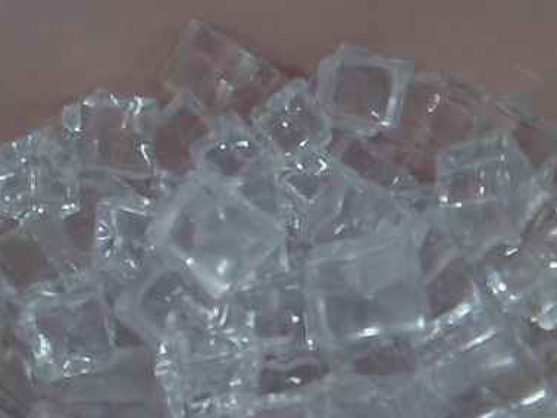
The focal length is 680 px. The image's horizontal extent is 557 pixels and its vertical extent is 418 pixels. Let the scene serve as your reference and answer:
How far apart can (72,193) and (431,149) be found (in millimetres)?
104

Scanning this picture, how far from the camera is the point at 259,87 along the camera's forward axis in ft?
0.747

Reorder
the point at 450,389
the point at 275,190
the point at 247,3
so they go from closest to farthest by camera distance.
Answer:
the point at 450,389
the point at 275,190
the point at 247,3

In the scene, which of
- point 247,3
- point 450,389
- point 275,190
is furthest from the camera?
point 247,3

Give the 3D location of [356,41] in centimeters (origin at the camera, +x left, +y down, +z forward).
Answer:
(-2.4, -5.2, 22.4)

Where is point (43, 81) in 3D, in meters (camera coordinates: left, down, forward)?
(0.073, -0.040, 0.210)

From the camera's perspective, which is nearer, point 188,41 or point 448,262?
point 448,262

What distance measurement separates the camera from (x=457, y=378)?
0.487 feet

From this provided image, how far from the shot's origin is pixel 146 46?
8.75 inches

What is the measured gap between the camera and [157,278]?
0.539 ft

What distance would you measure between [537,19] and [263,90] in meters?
0.081

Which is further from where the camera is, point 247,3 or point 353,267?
point 247,3

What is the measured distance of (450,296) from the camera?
16.4cm

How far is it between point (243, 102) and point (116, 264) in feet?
0.266

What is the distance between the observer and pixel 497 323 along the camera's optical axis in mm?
151

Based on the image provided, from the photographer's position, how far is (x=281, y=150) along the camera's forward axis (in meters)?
0.199

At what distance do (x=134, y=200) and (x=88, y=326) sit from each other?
0.040 metres

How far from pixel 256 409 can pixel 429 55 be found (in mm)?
128

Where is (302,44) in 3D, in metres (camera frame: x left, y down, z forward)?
(-0.007, -0.053, 0.228)

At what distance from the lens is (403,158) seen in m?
0.209

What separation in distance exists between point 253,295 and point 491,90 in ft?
0.321

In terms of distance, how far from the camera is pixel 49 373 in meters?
0.150

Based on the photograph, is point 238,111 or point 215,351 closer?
point 215,351
